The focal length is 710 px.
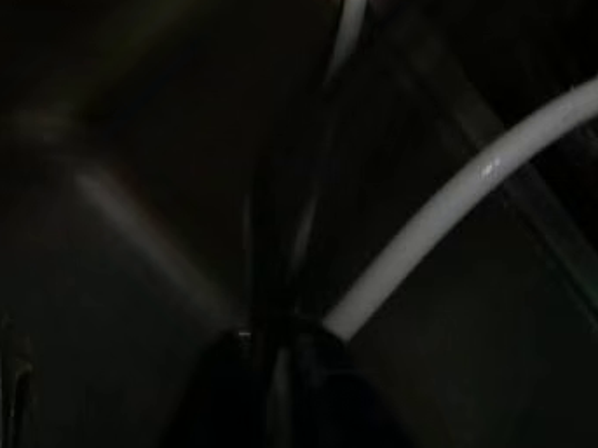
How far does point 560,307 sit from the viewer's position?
0.389 meters

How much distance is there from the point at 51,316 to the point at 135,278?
0.075m

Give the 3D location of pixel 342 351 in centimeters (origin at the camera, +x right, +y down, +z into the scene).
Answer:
(0.6, 1.7, 9.7)

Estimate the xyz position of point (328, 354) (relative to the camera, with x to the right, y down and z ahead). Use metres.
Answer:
(0.004, 0.017, 0.093)

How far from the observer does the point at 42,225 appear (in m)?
0.374

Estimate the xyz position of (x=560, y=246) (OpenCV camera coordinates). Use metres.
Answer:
(0.130, 0.012, 0.373)

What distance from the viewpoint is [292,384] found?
0.287 ft

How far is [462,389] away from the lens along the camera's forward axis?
0.429 meters

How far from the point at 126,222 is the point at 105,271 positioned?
0.032 m

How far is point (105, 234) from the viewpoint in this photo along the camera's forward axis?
1.309ft

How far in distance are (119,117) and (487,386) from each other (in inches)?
10.31

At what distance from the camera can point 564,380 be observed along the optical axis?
0.414m

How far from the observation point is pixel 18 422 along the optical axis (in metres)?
0.304

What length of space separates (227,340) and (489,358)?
343 millimetres

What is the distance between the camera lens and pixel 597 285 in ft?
1.251

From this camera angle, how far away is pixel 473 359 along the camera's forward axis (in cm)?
41.5
